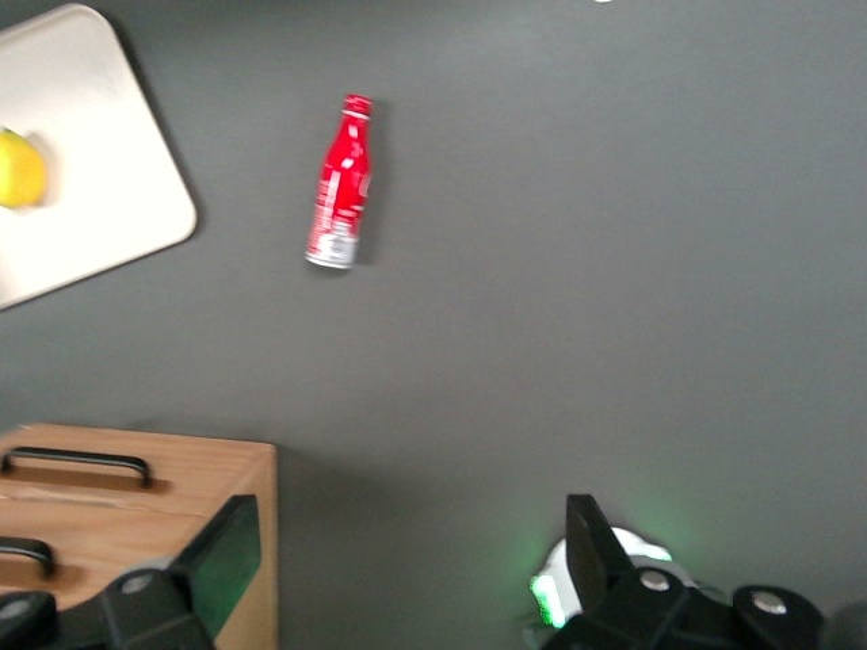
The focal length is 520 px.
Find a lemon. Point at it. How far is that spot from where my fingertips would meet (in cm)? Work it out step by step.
Where the fingertips would meet: at (406, 505), depth ≈ 15.5 cm
Lemon: at (22, 165), depth ≈ 57.5 cm
Forward = object depth - fingertip depth = 57.5 - 15.5 = 42.0 cm
Right of the fingertips ≈ -45.4 cm
Down from the fingertips ≈ -23.1 cm
Straight-line distance = √(forward² + right² + down²) = √(42.0² + (-45.4)² + (-23.1)²) = 66.0 cm
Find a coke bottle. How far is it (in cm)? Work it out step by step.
Pixel: (332, 243)
Edges: (328, 266), (361, 96)
Apparent size = √((361 - 328)² + (266 - 96)²) = 173 px
Actual size ≈ 18.5 cm
Distance = focal length × actual size / apparent size = 520 × 18.5 / 173 = 55.6 cm
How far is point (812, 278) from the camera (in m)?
0.625
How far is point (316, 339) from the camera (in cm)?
65.1
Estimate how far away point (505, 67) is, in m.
0.577
